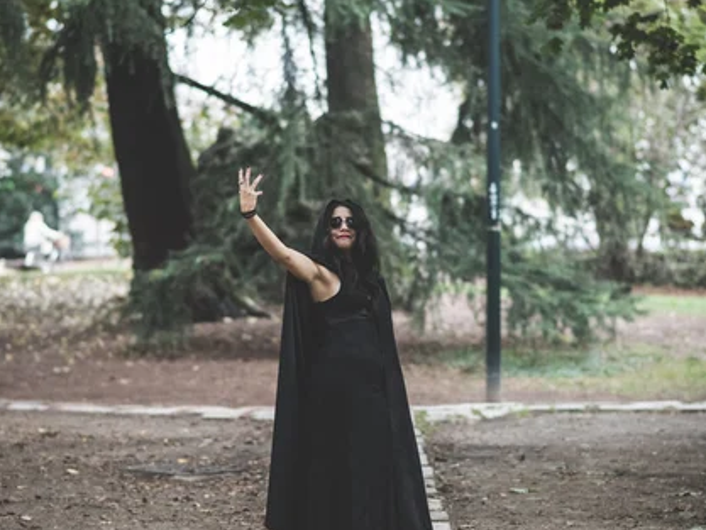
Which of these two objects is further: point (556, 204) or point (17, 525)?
point (556, 204)

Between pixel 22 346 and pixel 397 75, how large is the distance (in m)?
6.56

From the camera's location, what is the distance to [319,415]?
583 cm

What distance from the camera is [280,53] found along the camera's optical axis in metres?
16.8

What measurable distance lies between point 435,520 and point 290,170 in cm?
925

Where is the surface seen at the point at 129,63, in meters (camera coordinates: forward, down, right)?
(17.85, -2.67, -2.96)

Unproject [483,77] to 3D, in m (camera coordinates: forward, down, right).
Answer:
(18.34, -2.55, 1.77)

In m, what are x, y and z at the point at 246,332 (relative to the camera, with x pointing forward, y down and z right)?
(20.28, 1.02, -1.61)

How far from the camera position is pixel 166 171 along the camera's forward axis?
2100cm

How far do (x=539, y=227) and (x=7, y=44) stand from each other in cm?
725

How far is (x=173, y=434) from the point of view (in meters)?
11.6

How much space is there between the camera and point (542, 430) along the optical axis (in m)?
11.7

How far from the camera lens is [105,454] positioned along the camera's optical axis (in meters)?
10.4

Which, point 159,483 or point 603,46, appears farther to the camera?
point 603,46

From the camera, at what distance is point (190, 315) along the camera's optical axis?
1753cm

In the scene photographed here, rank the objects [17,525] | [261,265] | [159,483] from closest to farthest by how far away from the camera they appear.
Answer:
[17,525]
[159,483]
[261,265]

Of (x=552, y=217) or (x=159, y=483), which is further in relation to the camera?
(x=552, y=217)

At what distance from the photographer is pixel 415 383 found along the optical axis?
1543 cm

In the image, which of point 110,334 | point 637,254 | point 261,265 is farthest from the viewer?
point 637,254

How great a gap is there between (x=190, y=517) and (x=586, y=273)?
10.9 meters

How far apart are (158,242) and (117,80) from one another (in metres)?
2.61

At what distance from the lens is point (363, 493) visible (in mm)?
5738

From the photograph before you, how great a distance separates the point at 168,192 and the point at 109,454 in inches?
434
